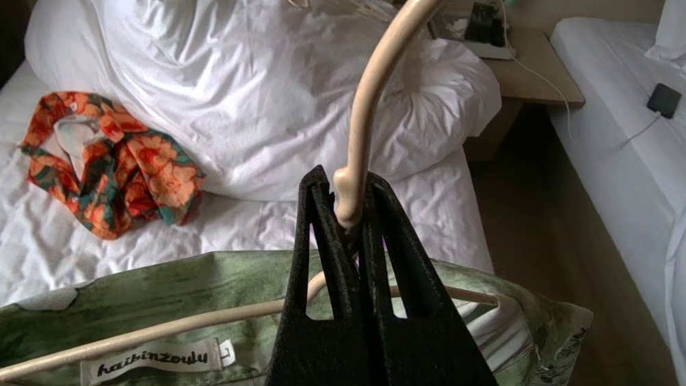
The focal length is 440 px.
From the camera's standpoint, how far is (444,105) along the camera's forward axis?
1.037m

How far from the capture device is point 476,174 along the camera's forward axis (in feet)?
6.324

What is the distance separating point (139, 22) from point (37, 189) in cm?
40.7

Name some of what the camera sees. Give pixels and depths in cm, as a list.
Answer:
- nightstand (524, 85): 149.9 cm

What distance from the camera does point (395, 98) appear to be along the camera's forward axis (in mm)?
977

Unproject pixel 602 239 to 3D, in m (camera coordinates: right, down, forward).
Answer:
(0.848, 0.152, 1.500)

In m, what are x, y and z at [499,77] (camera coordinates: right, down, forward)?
(0.515, -0.382, 1.507)

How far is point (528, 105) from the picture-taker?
191.7cm

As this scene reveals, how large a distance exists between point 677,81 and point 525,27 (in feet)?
1.718

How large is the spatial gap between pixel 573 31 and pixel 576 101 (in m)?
0.333

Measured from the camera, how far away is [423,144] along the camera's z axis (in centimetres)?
99.3

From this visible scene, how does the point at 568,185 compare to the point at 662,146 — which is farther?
the point at 568,185

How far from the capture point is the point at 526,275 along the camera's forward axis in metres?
1.659

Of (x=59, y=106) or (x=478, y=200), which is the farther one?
(x=478, y=200)

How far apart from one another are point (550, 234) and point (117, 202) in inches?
62.85

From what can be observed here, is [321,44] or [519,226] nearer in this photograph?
[321,44]

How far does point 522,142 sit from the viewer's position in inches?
78.51

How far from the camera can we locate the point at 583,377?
1.429 meters
